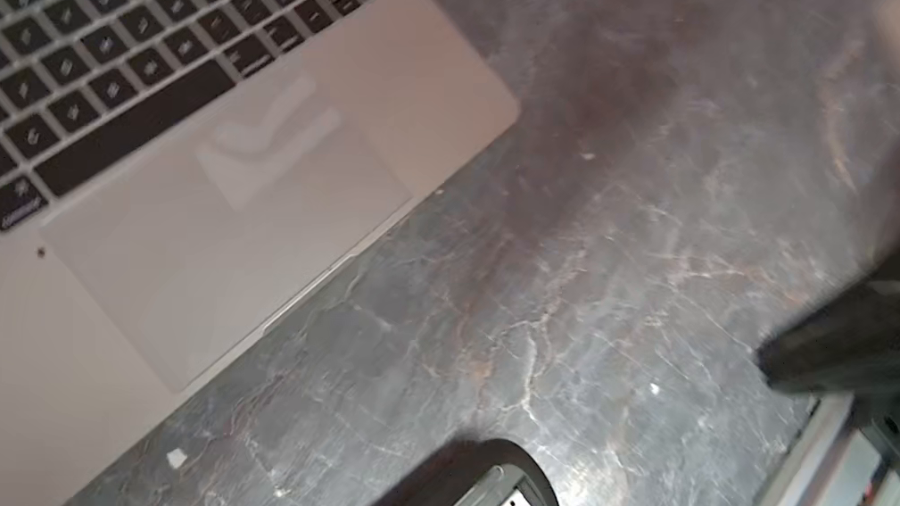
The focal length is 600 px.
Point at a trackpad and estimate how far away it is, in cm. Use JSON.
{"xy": [204, 238], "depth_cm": 26.0}
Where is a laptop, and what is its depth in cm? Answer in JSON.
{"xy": [20, 60], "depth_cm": 25.6}
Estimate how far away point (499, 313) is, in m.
0.301
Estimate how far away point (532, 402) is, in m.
0.295
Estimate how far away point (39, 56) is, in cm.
25.9
